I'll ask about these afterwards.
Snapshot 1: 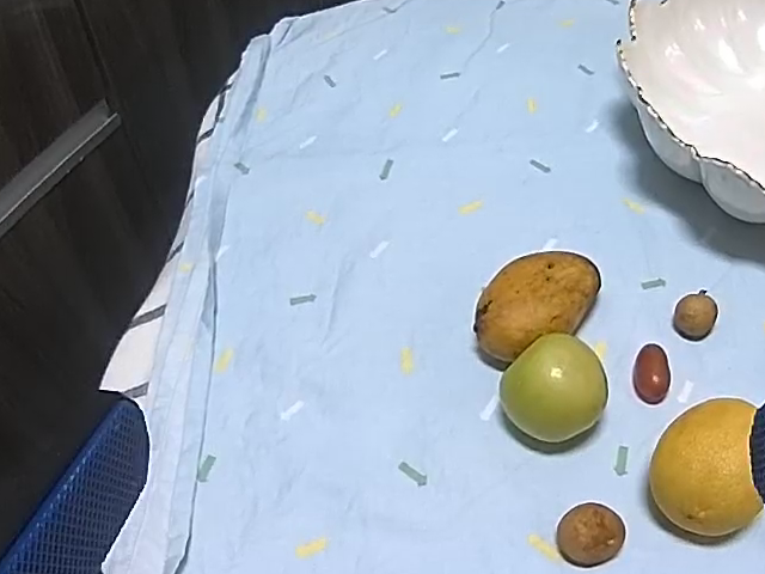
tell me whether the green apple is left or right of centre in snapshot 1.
right
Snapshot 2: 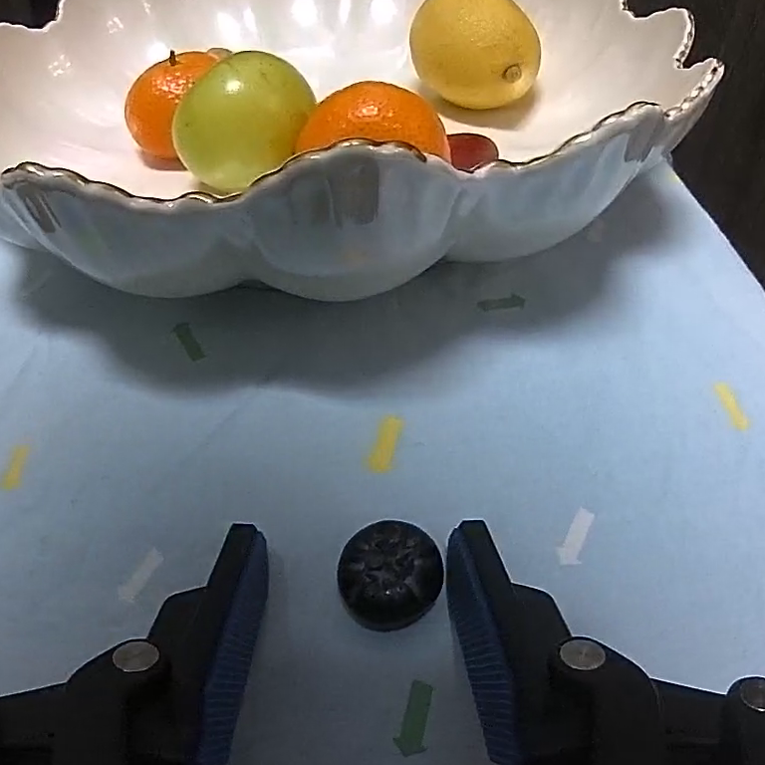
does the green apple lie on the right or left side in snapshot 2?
left
